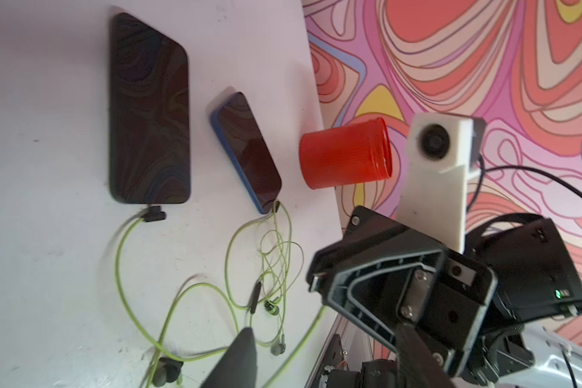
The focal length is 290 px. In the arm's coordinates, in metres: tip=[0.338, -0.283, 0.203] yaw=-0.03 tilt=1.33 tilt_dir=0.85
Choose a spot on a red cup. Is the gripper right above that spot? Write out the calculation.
Red cup: at (343, 156)
Going straight down, the gripper lands at: (6, 329)
Offset right in the picture ≈ 0.334 m
Offset up in the picture ≈ 0.231 m
Picture right, in the arm's axes = (cos(yaw), sin(yaw)) = (cos(-0.03), sin(-0.03)) = (1.000, -0.030)
Picture up, in the arm's axes = (-sin(yaw), cos(yaw)) = (0.030, 1.000)
Move = offset right · picture right + offset up · picture up = 0.334 · (1.000, -0.030) + 0.231 · (0.030, 1.000) = (0.341, 0.221) m
Goal = tip + move = (0.338, -0.283) + (0.341, 0.221) = (0.679, -0.062) m
Length of the move = √(0.341² + 0.221²) = 0.406 m
Lined up (within 0.02 m)? 0.406 ≥ 0.02, so no
